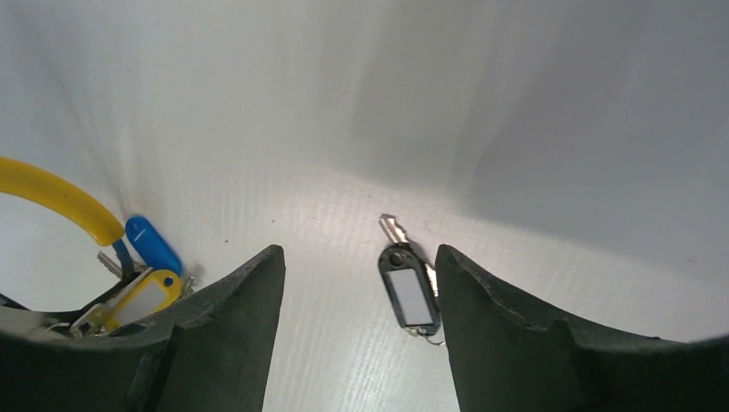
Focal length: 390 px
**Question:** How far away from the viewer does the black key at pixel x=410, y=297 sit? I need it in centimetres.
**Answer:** Approximately 18.8 centimetres

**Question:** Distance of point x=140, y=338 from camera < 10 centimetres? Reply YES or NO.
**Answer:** YES

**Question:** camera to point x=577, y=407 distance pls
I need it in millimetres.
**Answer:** Approximately 57 millimetres

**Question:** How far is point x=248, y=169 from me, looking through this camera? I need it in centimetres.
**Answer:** Approximately 19.7 centimetres

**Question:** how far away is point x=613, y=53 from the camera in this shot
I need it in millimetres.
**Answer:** Approximately 128 millimetres

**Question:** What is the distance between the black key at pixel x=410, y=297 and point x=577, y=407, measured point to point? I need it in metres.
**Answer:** Approximately 0.132 metres

